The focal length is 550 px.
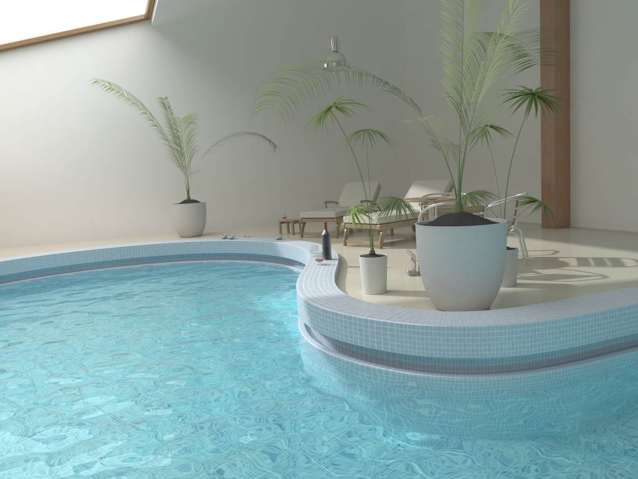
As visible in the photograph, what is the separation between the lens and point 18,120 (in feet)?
33.8

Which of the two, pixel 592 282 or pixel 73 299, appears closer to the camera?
pixel 592 282

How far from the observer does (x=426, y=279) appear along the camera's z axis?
4.04 metres

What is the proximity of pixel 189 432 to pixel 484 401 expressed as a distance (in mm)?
1624

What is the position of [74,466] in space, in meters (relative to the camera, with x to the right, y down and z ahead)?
(-1.16, 1.08, 2.62)

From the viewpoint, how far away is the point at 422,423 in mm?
2869

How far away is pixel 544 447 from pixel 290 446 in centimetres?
119

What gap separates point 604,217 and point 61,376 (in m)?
7.45

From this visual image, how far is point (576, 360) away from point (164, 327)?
3.42 metres

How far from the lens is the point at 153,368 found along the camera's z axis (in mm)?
3952

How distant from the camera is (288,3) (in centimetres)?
1187

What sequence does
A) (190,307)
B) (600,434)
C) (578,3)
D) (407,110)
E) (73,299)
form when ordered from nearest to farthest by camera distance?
(600,434)
(190,307)
(73,299)
(578,3)
(407,110)

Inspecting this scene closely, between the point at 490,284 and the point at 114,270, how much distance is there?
6.39 metres

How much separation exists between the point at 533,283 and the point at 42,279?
678cm

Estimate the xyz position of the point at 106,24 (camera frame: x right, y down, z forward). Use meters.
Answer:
(-4.06, -4.10, 10.54)

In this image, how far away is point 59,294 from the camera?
6.93 m

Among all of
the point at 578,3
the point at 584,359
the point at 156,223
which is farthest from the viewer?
the point at 156,223

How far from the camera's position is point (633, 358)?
363 cm

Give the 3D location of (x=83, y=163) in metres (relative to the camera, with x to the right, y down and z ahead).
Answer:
(-4.57, -1.48, 10.75)

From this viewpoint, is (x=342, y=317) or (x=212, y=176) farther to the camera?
(x=212, y=176)

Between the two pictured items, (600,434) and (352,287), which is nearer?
(600,434)

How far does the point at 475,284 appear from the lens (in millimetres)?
3848

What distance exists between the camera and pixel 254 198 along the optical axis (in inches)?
472
